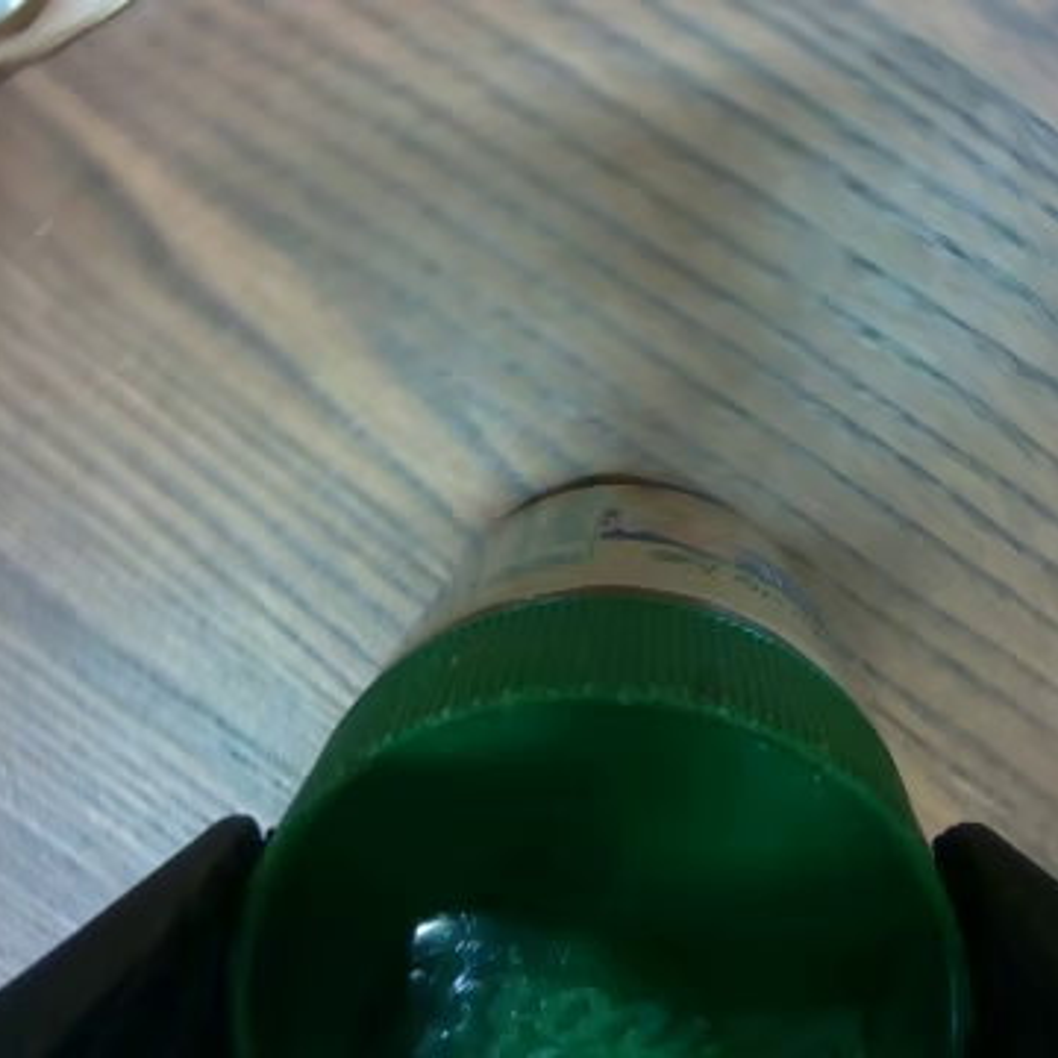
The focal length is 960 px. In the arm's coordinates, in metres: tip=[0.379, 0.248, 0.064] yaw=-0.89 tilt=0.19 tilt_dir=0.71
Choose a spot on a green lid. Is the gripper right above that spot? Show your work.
Green lid: pixel (603, 774)
Going straight down, the gripper lands at: (630, 873)
Error right in the picture ≈ -0.002 m
Error up in the picture ≈ 0.020 m
Picture right, in the arm's axes = (cos(yaw), sin(yaw)) = (cos(-0.89), sin(-0.89)) = (0.629, -0.777)
Picture up, in the arm's axes = (-sin(yaw), cos(yaw)) = (0.777, 0.629)
Move = error right × picture right + error up × picture up = -0.002 × (0.629, -0.777) + 0.020 × (0.777, 0.629) = (0.014, 0.014) m
New position = tip + move = (0.379, 0.248) + (0.014, 0.014) = (0.393, 0.262) m
Distance to move = √(0.014² + 0.014²) = 0.01980 m
Lined up (within 0.02 m)? 0.01980 < 0.02, so yes
